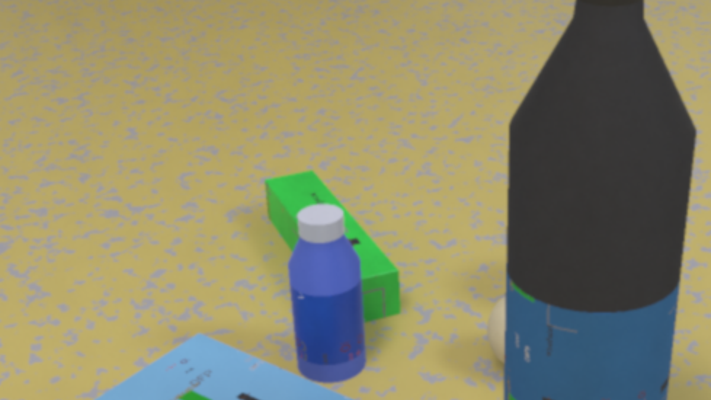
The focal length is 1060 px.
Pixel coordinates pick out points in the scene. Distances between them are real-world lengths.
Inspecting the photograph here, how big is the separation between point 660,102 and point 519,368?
157mm

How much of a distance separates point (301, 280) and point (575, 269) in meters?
0.243

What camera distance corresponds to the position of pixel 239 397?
0.679m

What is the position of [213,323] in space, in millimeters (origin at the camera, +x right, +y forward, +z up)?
(-108, 800, -94)

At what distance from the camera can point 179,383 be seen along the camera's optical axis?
0.697 m

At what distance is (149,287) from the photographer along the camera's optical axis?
2.802 ft

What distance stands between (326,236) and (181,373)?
0.137 meters

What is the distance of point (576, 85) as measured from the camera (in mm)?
472

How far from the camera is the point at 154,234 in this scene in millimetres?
936

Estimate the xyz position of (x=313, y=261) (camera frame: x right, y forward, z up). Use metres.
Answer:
(-0.027, 0.688, -0.040)

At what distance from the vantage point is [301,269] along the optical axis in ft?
2.268

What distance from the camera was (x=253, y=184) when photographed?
1022mm

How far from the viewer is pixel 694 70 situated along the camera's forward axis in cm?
124.6
